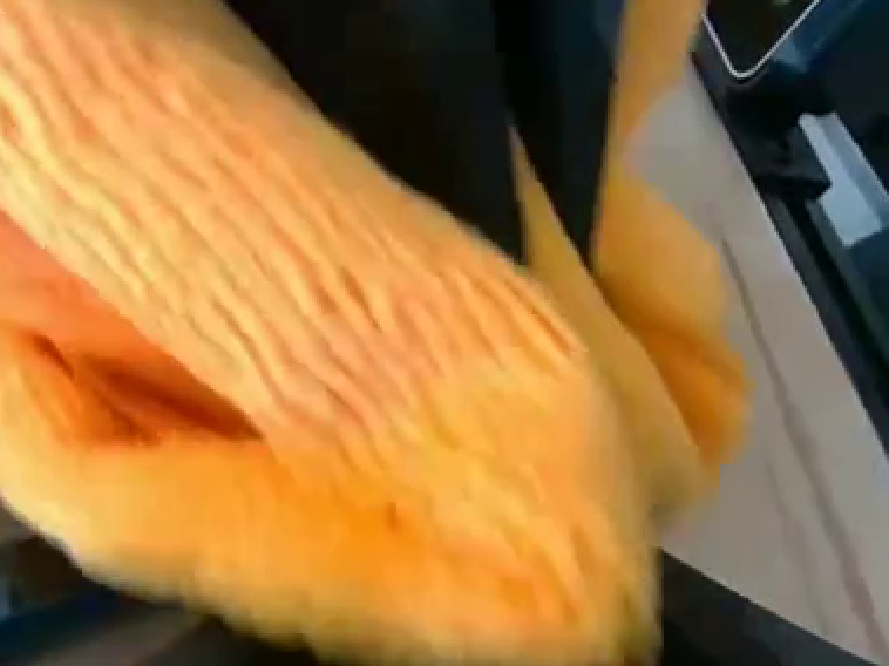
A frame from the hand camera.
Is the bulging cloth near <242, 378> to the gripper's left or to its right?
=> left
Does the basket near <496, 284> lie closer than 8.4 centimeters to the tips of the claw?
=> not in frame
